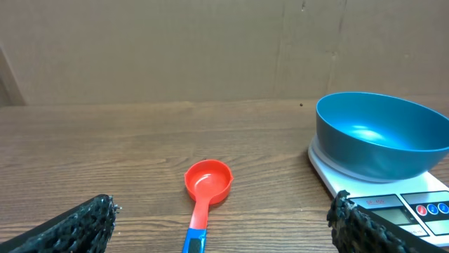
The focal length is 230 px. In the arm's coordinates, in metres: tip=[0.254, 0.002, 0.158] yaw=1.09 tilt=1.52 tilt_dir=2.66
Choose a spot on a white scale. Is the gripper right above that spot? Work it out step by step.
White scale: at (409, 201)
Spot straight below the gripper: below the image
Error right in the image ≈ 0.233 m
Error up in the image ≈ 0.139 m
Image right, in the arm's axes = (cos(yaw), sin(yaw)) = (cos(1.09), sin(1.09)) = (0.462, 0.887)
Image up, in the arm's axes = (-sin(yaw), cos(yaw)) = (-0.887, 0.462)
Move = error right * image right + error up * image up = 0.233 * (0.462, 0.887) + 0.139 * (-0.887, 0.462) = (-0.016, 0.271) m
Target = tip + move = (0.254, 0.002) + (-0.016, 0.271) = (0.238, 0.273) m
Distance to move = sqrt((-0.016)^2 + 0.271^2) = 0.271 m
Lined up (within 0.02 m)? 0.271 >= 0.02, so no
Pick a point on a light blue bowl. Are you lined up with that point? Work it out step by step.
Light blue bowl: at (382, 133)
Spot straight below the gripper: below the image
Error right in the image ≈ 0.260 m
Error up in the image ≈ 0.255 m
Image right, in the arm's axes = (cos(yaw), sin(yaw)) = (cos(1.09), sin(1.09)) = (0.462, 0.887)
Image up, in the arm's axes = (-sin(yaw), cos(yaw)) = (-0.887, 0.462)
Move = error right * image right + error up * image up = 0.260 * (0.462, 0.887) + 0.255 * (-0.887, 0.462) = (-0.106, 0.348) m
Target = tip + move = (0.254, 0.002) + (-0.106, 0.348) = (0.148, 0.350) m
Distance to move = sqrt((-0.106)^2 + 0.348^2) = 0.364 m
Lined up (within 0.02 m)? 0.364 >= 0.02, so no
